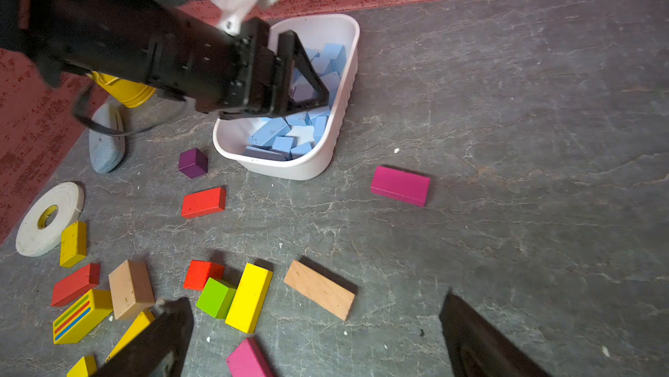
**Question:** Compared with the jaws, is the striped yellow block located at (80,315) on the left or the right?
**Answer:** left

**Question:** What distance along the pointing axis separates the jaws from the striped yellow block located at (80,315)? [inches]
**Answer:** 5.5 in

